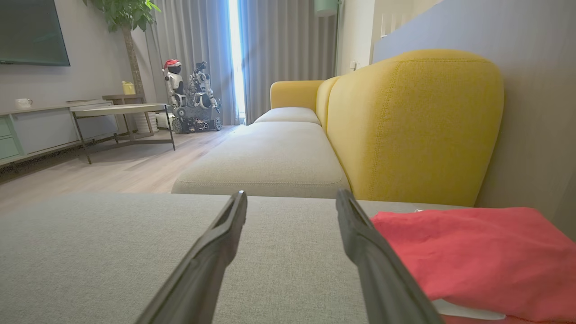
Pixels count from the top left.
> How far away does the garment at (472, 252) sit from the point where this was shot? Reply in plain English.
Roughly 21.2 cm from the viewpoint.
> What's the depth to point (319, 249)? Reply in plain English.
I'd estimate 29.8 cm.
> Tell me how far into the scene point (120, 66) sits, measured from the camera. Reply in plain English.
275.6 cm.
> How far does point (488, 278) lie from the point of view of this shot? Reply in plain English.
Maybe 18.5 cm.
